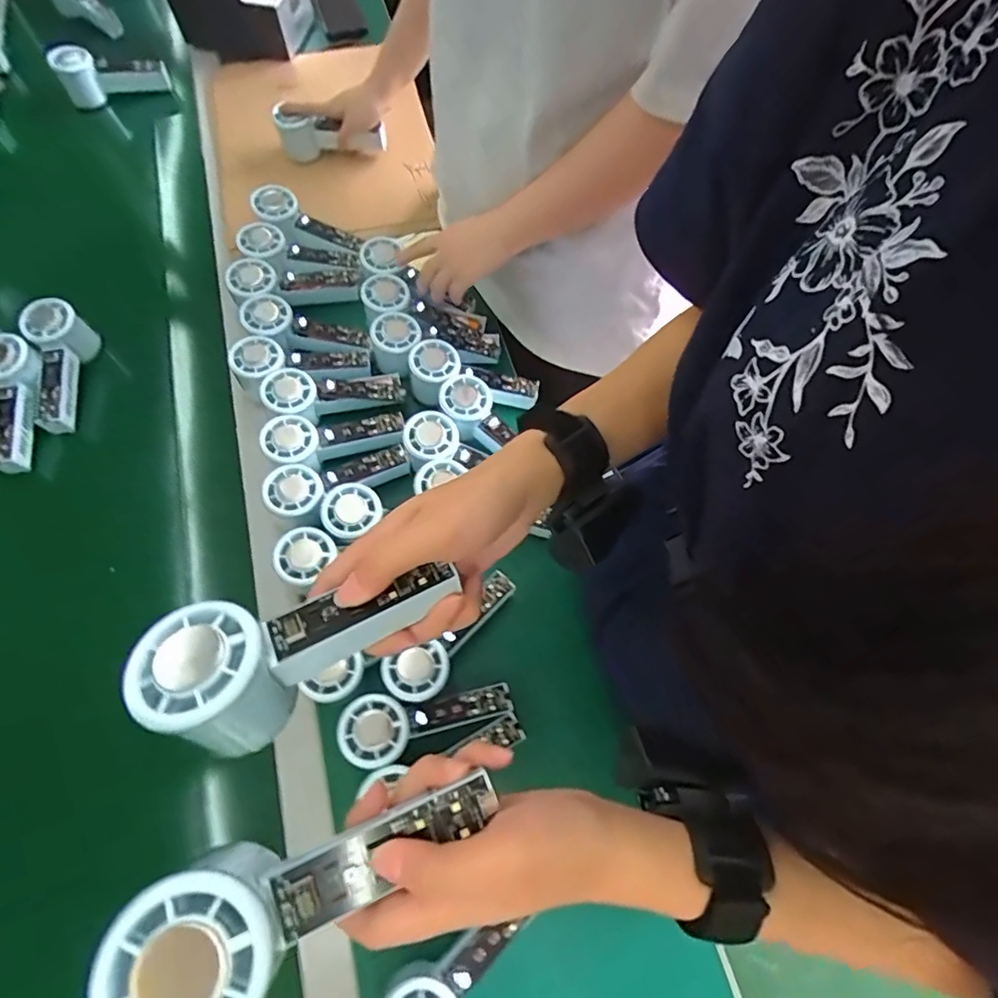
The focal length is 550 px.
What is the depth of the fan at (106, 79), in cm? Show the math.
Opposite edges: (48, 66), (173, 90)
Real size: about 19.5 cm
Size in the image = sqrt((173 - 48)^2 + (90 - 66)^2) = 127 px
Distance = focal length * real size / size in the image = 550 * 19.5 / 127 = 84.4 cm
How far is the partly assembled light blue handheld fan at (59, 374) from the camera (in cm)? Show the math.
Opposite edges: (45, 297), (72, 433)
Real size: about 16.0 cm
Size in the image = sqrt((72 - 45)^2 + (433 - 297)^2) = 139 px
Distance = focal length * real size / size in the image = 550 * 16.0 / 139 = 63.3 cm
